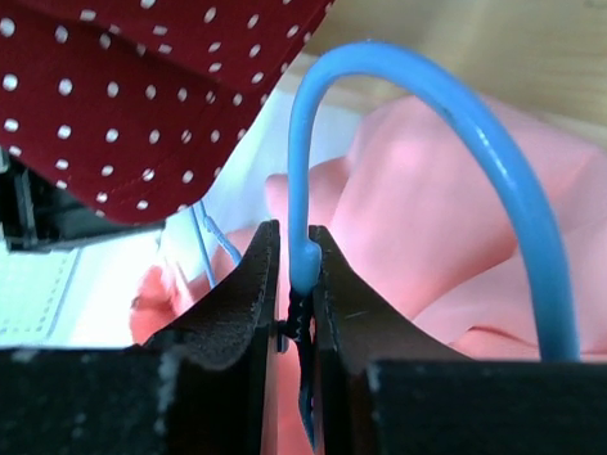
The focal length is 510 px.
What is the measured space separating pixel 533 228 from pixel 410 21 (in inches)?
12.75

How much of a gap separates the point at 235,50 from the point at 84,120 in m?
0.044

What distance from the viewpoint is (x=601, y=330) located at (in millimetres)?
225

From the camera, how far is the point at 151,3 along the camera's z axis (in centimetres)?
10.5

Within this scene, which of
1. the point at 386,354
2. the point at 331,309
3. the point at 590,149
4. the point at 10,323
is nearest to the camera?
the point at 386,354

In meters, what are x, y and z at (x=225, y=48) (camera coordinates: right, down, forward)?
(-0.021, -0.047, 0.126)

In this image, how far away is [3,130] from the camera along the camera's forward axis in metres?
0.123

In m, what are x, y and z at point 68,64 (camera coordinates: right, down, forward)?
(-0.057, -0.040, 0.118)

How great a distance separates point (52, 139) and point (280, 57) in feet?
0.219

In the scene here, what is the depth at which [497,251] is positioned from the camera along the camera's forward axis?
0.786ft

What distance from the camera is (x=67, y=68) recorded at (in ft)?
0.388

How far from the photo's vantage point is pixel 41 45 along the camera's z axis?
0.370 ft

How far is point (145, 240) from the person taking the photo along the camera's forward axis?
47.9 centimetres

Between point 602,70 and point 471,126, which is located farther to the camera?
point 602,70

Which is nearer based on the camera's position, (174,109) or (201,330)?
(201,330)

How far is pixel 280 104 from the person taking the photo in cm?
42.6

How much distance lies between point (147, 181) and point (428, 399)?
0.127 meters

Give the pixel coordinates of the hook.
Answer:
(382, 54)
